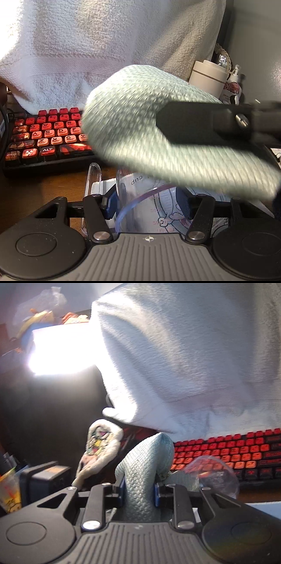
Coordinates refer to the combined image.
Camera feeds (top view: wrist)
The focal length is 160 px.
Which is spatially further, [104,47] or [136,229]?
[104,47]

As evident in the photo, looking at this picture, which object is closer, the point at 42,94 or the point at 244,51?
the point at 42,94

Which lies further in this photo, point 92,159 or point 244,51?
point 244,51

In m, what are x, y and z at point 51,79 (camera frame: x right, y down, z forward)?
(-0.161, -0.111, 0.240)

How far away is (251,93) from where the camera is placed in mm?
409

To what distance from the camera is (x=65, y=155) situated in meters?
0.167

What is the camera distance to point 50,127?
7.67 inches

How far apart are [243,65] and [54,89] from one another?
0.554m

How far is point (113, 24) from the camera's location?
21.5 cm

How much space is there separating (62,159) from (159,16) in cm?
32.0

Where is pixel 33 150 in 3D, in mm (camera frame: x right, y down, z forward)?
(-123, 10, 153)

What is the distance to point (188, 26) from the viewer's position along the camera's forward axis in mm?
296

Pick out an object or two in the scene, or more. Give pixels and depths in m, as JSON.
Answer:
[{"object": "counter", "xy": [31, 194], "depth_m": 0.132}, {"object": "red keyboard", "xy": [47, 136], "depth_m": 0.181}]

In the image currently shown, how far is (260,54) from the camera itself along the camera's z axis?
1.134ft

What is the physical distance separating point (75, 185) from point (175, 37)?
35.1 cm

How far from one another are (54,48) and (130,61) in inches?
6.02

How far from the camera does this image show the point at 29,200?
125mm

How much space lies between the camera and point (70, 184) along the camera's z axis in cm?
15.9
